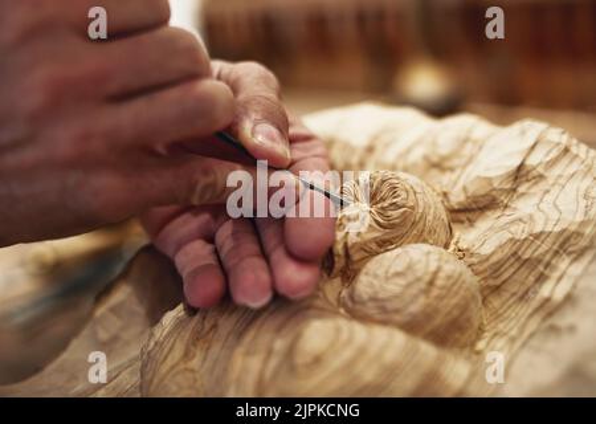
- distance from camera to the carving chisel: 43.2 centimetres
